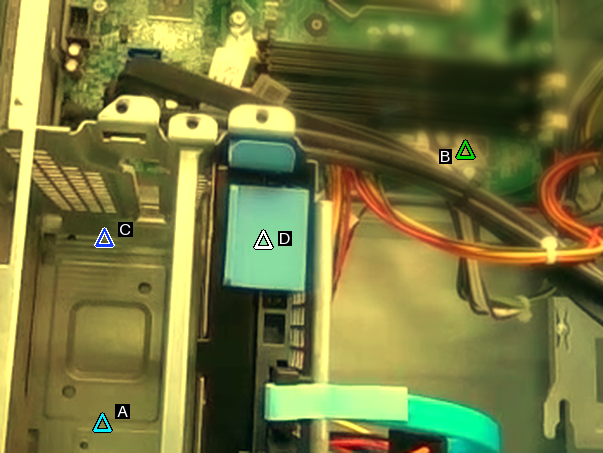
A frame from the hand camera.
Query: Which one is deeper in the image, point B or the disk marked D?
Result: point B
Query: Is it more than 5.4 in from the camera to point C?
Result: yes
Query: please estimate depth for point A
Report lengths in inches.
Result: 11.9 in
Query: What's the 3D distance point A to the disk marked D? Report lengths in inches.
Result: 6.9 in
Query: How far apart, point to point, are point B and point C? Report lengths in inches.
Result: 6.9 in
